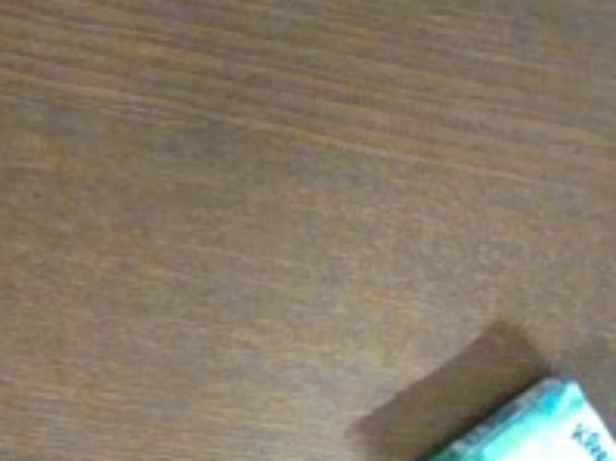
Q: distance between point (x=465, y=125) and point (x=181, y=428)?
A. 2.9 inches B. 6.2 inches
B
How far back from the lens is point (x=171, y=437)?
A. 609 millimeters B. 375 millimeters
B
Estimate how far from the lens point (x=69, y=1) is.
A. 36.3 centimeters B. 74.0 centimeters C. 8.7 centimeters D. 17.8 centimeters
A
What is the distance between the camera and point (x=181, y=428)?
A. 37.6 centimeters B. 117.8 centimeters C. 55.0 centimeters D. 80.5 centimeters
A
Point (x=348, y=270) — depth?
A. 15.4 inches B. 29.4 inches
A
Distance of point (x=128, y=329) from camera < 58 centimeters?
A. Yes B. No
A
